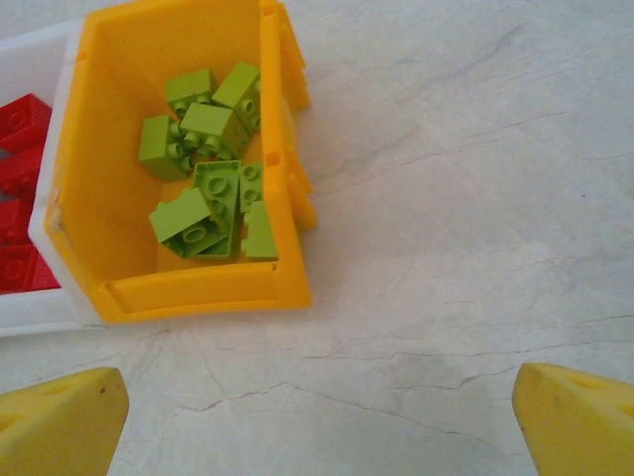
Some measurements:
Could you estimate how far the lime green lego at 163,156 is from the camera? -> About 9.4 in
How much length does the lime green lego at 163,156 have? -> About 1.7 in
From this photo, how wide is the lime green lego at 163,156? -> About 1.1 in
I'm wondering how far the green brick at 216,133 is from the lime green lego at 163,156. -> About 1.4 in
